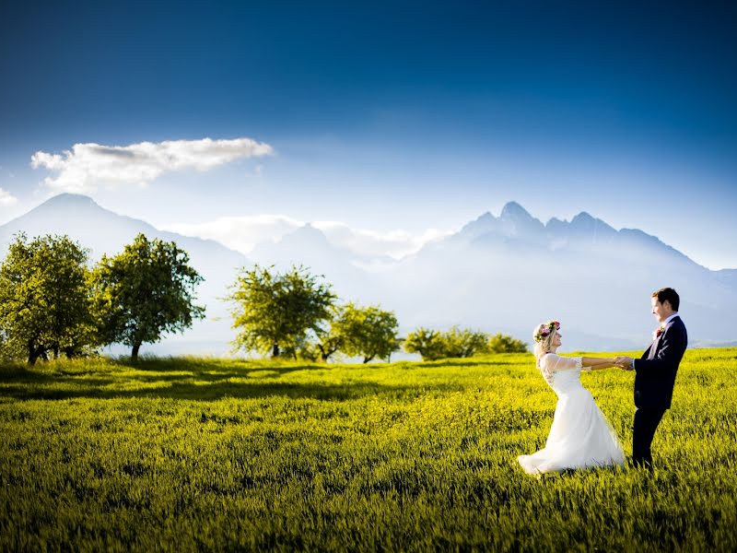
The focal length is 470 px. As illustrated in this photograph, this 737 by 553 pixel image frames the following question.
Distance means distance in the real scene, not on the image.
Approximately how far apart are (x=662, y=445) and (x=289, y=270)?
50.4 meters

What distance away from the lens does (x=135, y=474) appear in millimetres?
9337

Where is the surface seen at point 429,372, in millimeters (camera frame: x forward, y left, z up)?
(28478, -3735, -5856)

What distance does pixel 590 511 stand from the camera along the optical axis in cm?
598

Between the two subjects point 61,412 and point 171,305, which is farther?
point 171,305

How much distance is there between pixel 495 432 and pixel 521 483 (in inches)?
175

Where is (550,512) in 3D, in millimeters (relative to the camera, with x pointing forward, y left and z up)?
(6153, -2404, -3121)

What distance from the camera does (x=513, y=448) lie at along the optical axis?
9.91m

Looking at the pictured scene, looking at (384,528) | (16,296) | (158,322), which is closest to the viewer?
(384,528)

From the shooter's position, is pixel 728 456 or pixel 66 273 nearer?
pixel 728 456

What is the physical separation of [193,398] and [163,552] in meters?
14.4

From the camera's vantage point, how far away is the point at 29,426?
46.6 feet

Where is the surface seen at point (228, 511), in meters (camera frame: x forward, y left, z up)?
(7.11, 2.10, -3.52)

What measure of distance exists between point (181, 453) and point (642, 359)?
31.6 ft

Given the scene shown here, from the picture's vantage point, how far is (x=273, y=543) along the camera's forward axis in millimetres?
5963

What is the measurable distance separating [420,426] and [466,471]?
512cm

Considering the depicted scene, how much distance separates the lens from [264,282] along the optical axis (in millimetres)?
55338

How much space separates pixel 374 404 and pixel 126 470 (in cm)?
937

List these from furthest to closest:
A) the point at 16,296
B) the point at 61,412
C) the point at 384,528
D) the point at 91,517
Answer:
the point at 16,296 → the point at 61,412 → the point at 91,517 → the point at 384,528

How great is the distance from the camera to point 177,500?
7.64 metres

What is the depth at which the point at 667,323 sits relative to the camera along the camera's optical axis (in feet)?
23.5

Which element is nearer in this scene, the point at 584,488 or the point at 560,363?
the point at 584,488

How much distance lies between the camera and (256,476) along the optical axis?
348 inches
